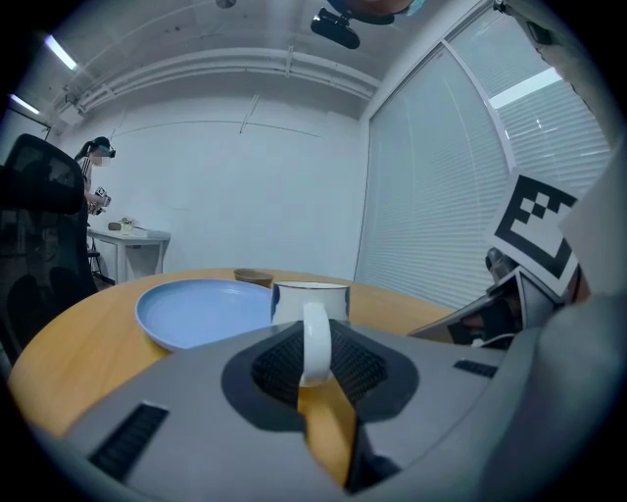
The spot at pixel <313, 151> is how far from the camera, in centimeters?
142.2 centimeters
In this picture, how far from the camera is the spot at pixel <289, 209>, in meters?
1.388 meters
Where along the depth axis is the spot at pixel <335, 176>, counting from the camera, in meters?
1.492 meters
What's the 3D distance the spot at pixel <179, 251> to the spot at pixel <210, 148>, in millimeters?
1083 millimeters
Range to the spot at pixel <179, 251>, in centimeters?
113.7 centimeters
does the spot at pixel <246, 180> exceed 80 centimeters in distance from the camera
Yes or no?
yes
